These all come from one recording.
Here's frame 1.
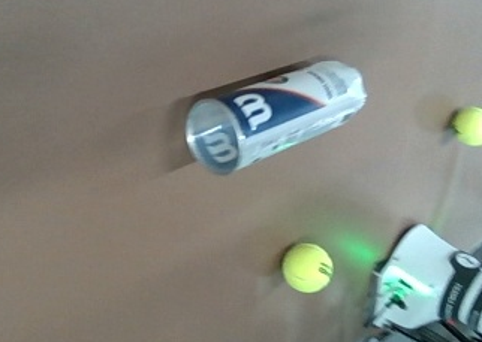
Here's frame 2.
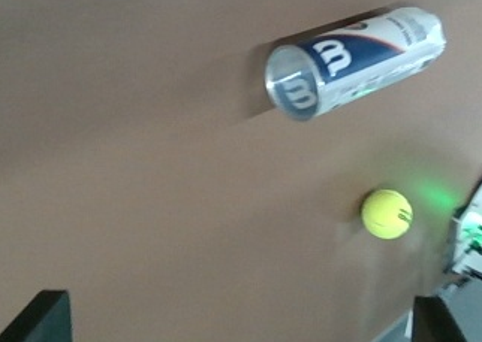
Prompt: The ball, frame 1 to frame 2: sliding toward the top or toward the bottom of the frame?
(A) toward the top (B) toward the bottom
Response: (A)

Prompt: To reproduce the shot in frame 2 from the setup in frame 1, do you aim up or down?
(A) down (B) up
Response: (A)

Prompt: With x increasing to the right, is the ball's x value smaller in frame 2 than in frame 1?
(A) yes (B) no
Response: (B)

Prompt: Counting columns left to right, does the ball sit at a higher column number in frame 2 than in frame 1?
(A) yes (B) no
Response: (A)

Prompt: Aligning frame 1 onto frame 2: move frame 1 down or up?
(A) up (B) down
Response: (A)

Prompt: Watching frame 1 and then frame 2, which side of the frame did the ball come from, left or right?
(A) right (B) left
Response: (B)

